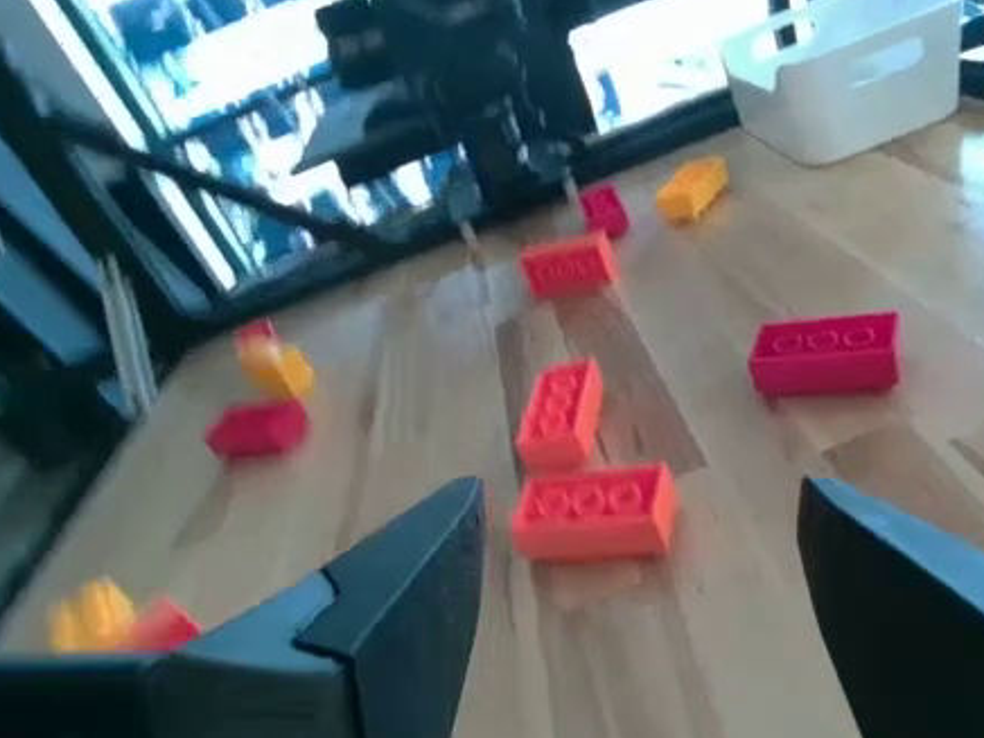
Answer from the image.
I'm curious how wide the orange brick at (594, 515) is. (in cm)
3.7 cm
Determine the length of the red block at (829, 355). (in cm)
6.4 cm
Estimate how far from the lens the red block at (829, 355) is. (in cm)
32.6 cm
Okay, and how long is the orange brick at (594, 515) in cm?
6.9 cm
